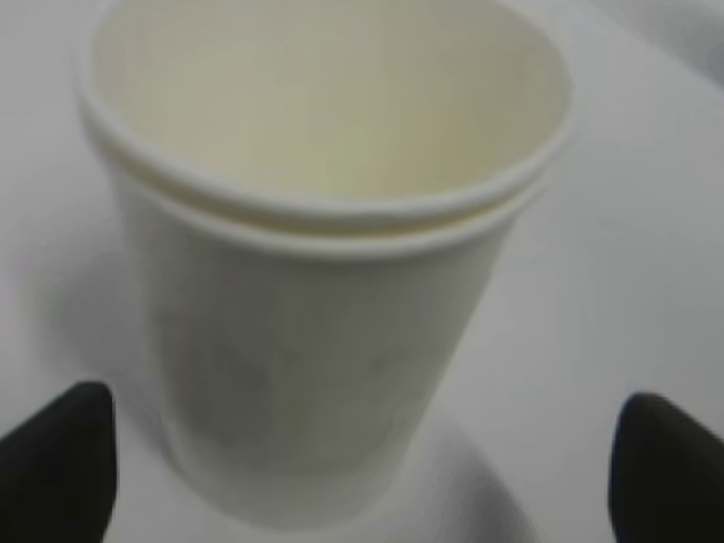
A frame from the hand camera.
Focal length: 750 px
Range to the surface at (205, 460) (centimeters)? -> 14.0
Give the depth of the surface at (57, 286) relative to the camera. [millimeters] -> 179
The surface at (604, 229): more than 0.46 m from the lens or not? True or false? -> False.
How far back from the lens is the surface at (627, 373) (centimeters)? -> 18.3
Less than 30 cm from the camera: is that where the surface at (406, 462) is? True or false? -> True.
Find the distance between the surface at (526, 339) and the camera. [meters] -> 0.186
